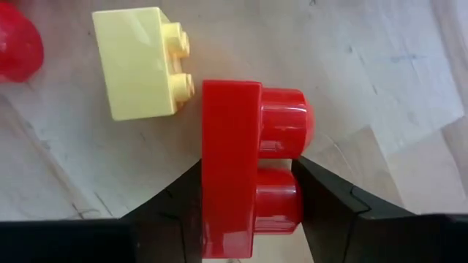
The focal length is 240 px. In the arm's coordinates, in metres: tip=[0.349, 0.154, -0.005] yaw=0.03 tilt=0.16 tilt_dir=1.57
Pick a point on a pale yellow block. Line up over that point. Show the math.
Pale yellow block: pixel (142, 62)
Going straight down, the gripper lands at: (255, 170)
Offset right in the image ~ -0.038 m
Offset up in the image ~ 0.045 m
Image right, in the arm's axes = (cos(yaw), sin(yaw)) = (cos(0.03), sin(0.03)) = (1.000, 0.030)
Image up, in the arm's axes = (-sin(yaw), cos(yaw)) = (-0.030, 1.000)
Move = offset right * image right + offset up * image up = -0.038 * (1.000, 0.030) + 0.045 * (-0.030, 1.000) = (-0.039, 0.044) m
Target = tip + move = (0.349, 0.154) + (-0.039, 0.044) = (0.310, 0.198) m
Distance to move = sqrt((-0.039)**2 + 0.044**2) = 0.059 m
Lined up before moving (within 0.02 m)? 0.059 >= 0.02, so no
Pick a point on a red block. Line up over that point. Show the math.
Red block: pixel (241, 175)
Going straight down, the gripper lands at: (255, 170)
Offset right in the image ~ -0.008 m
Offset up in the image ~ 0.009 m (as if seen from straight overhead; perspective puts the point's pixel below the landing spot)
Image right, in the arm's axes = (cos(yaw), sin(yaw)) = (cos(0.03), sin(0.03)) = (1.000, 0.030)
Image up, in the arm's axes = (-sin(yaw), cos(yaw)) = (-0.030, 1.000)
Move = offset right * image right + offset up * image up = -0.008 * (1.000, 0.030) + 0.009 * (-0.030, 1.000) = (-0.008, 0.009) m
Target = tip + move = (0.349, 0.154) + (-0.008, 0.009) = (0.341, 0.163) m
Distance to move = sqrt((-0.008)**2 + 0.009**2) = 0.012 m
Lined up before moving (within 0.02 m)? 0.012 < 0.02, so yes
